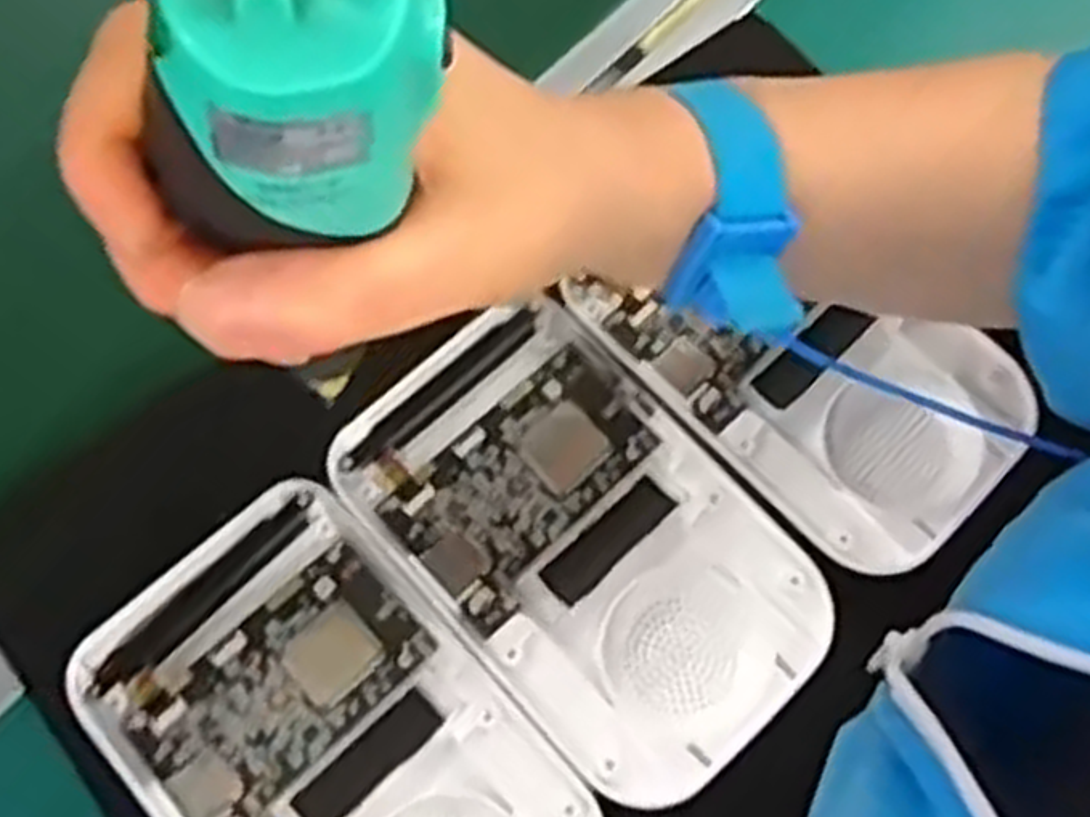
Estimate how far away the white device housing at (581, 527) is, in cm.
40.2
